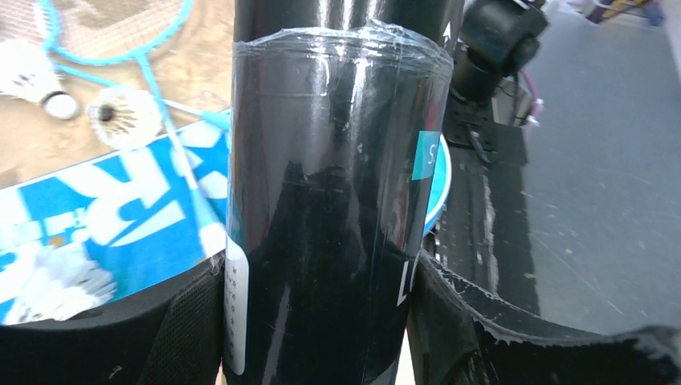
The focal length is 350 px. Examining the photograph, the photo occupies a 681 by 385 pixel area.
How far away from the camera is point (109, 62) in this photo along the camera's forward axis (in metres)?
0.413

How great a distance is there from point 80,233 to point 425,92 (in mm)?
357

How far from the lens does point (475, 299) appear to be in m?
0.094

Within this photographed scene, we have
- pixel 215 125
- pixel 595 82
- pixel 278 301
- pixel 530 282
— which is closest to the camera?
pixel 278 301

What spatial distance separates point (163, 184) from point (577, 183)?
1.620ft

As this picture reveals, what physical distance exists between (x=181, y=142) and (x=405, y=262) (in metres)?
0.353

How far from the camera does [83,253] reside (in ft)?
1.018

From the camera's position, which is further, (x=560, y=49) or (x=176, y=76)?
(x=560, y=49)

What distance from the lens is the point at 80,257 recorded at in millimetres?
308

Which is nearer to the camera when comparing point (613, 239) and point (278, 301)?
point (278, 301)

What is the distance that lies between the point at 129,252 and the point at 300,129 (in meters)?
0.313

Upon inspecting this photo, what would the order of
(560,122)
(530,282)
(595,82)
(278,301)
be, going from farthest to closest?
(595,82) > (560,122) > (530,282) > (278,301)

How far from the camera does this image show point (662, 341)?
0.037 meters

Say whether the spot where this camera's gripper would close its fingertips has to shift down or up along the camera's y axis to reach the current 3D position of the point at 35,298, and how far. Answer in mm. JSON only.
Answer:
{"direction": "down", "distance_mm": 51}

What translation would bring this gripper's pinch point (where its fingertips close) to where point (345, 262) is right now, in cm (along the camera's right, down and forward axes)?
(0.8, -0.8, -5.9)

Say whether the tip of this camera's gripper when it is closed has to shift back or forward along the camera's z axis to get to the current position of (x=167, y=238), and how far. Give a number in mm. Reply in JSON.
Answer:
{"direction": "forward", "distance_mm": 183}

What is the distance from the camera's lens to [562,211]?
417 mm

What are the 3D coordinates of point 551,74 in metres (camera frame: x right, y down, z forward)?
(0.322, -0.191, 0.536)

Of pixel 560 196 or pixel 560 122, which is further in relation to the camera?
pixel 560 122

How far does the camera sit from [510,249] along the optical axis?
0.383 meters

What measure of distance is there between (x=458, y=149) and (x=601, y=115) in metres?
0.254

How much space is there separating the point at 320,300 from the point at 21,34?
0.558 m

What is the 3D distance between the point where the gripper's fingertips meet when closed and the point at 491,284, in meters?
0.276

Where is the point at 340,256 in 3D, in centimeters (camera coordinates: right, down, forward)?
(-0.1, 1.5, 8.8)

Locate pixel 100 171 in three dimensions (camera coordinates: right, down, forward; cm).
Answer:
(-24.6, -2.5, 34.4)

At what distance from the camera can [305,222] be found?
8.6cm

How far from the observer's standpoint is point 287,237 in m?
0.088
